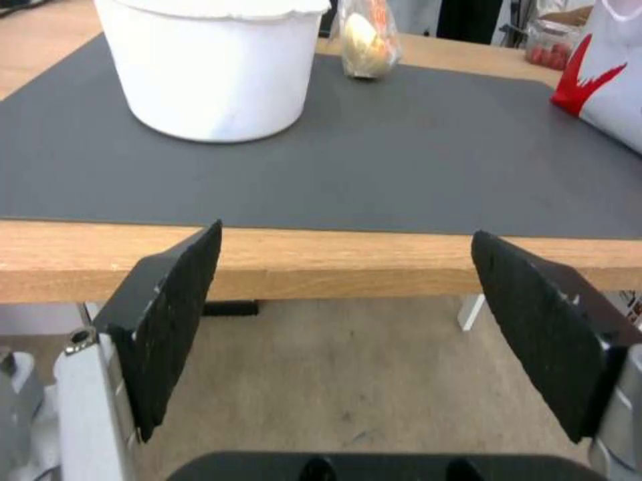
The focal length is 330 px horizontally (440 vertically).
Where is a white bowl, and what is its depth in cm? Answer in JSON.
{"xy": [214, 67], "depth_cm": 25.9}
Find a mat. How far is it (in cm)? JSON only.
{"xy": [374, 155], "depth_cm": 33.6}
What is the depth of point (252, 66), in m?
0.270
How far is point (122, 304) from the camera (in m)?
0.083
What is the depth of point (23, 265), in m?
0.191
